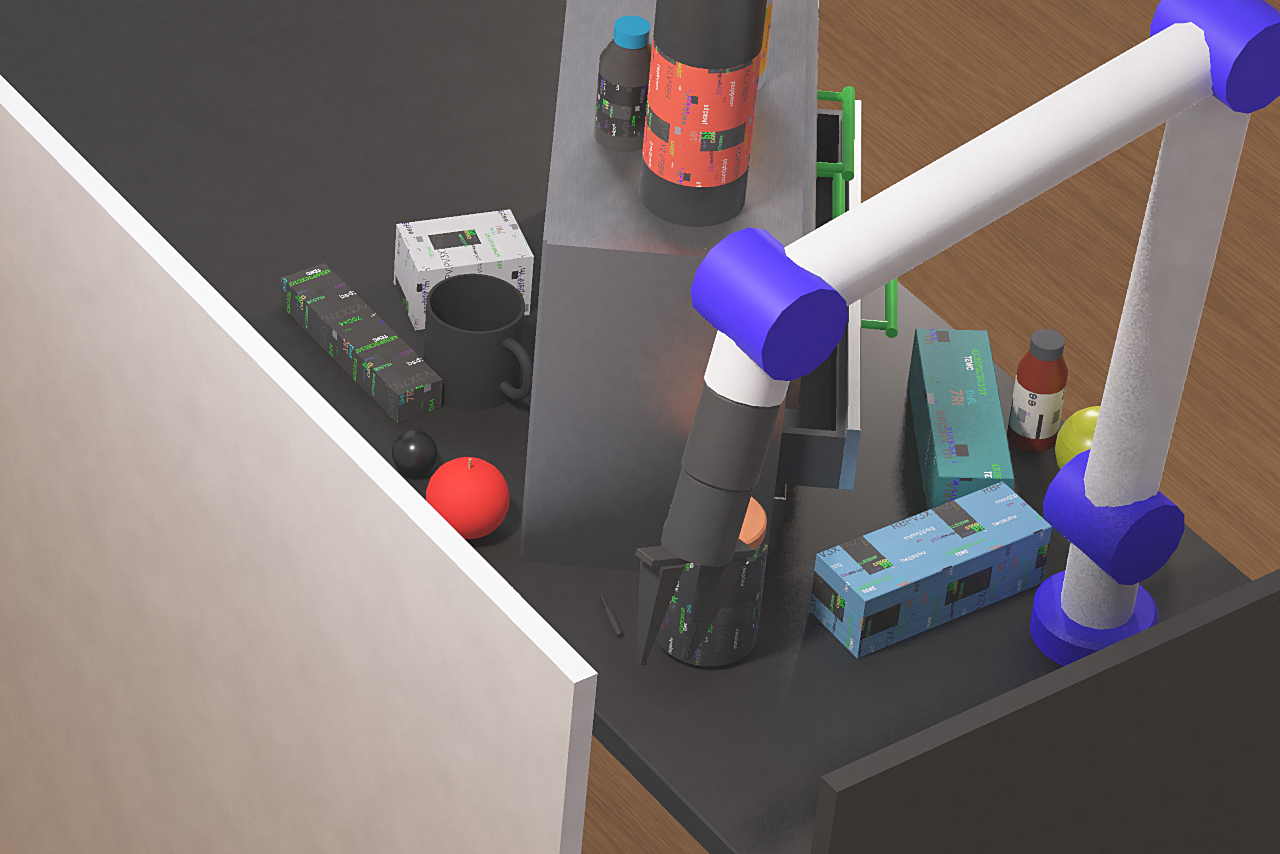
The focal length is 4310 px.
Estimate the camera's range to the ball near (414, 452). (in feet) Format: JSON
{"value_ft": 12.3}
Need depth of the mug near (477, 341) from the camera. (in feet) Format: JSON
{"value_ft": 12.5}
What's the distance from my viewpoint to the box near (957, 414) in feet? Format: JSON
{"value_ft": 12.5}
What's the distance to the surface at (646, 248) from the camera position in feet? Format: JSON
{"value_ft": 11.5}
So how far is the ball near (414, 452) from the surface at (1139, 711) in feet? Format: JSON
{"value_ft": 2.3}
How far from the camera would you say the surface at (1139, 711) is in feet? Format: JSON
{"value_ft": 11.3}
